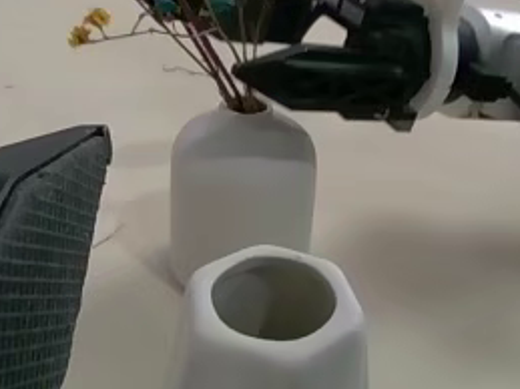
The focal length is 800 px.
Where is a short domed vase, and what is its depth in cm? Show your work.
Position in the image: (245, 187)
Endpoints: (171, 193), (314, 193)
Size in the image = 314 - 171 = 143 px
Real size ~ 7.0 cm
Depth = focal length * real size / size in the image = 800 * 7.0 / 143 = 39.2 cm
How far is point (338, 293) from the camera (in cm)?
18.4
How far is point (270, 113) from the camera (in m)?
0.385
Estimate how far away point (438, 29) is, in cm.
37.3
